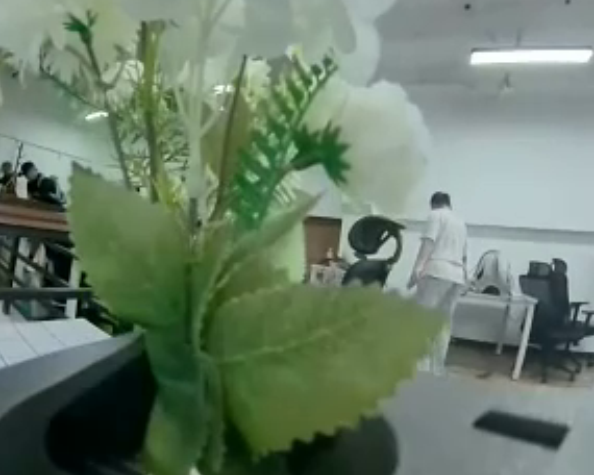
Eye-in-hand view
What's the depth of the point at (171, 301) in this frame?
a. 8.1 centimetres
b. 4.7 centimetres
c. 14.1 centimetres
a
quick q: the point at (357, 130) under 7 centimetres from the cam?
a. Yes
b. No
b
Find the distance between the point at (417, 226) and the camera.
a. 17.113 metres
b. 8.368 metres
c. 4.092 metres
c
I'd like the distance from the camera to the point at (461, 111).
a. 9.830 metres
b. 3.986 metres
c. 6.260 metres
b
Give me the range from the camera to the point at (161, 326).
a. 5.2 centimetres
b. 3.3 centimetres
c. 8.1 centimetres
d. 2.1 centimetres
c
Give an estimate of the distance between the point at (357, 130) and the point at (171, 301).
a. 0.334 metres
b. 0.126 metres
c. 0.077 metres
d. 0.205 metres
c
